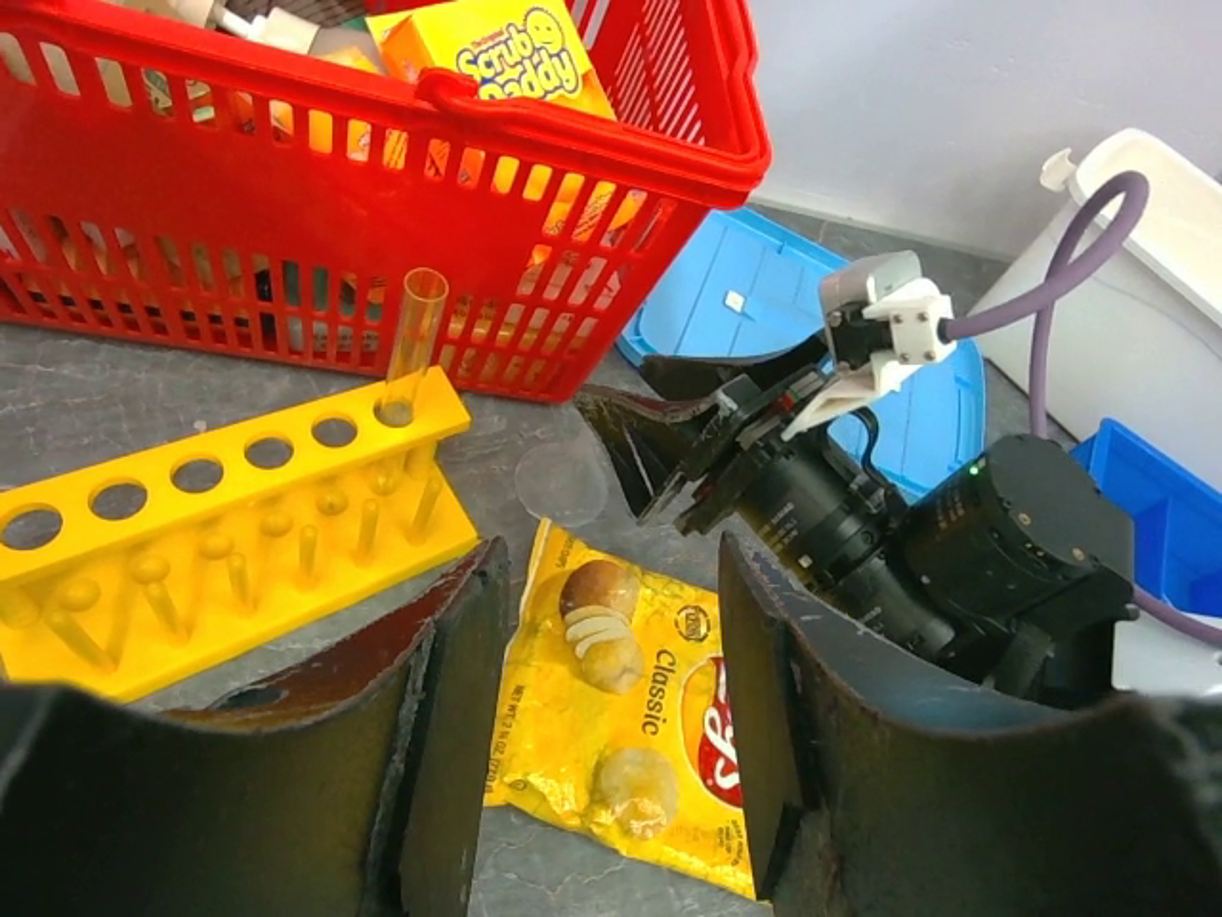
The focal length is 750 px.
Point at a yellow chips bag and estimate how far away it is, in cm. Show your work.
Pixel: (613, 744)
Edges: (601, 840), (687, 585)
Size in the image = √((687 − 601)² + (840 − 585)²) = 269 px
Physical size ≈ 15.8 cm
Distance = focal length × physical size ÷ size in the image = 750 × 15.8 ÷ 269 = 44.1 cm
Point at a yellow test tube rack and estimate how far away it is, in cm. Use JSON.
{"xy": [277, 516], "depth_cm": 41.6}
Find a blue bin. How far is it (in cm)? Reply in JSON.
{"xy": [1173, 507], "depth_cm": 62.2}
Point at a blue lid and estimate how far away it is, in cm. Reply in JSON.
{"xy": [736, 295], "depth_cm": 65.5}
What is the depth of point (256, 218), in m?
0.362
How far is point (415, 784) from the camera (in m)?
0.080
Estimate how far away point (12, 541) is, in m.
0.379
